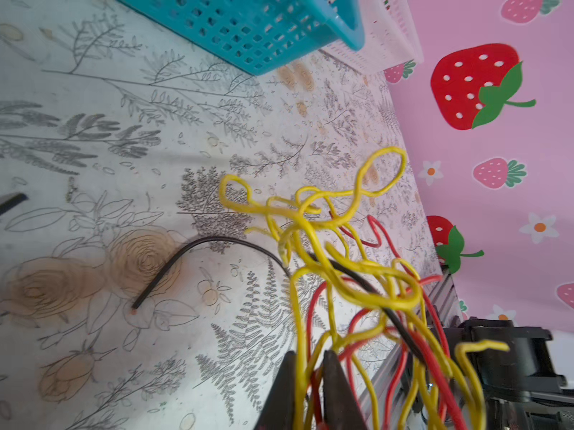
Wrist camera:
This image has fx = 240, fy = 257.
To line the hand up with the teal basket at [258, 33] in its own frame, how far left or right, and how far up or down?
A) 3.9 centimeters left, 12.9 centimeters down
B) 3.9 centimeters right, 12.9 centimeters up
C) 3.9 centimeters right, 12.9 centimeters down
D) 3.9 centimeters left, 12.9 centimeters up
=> D
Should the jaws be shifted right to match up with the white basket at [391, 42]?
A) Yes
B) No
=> A
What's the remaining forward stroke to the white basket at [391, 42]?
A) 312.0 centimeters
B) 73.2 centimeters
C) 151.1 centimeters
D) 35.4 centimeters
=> D
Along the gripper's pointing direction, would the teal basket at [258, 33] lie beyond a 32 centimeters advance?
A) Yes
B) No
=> B
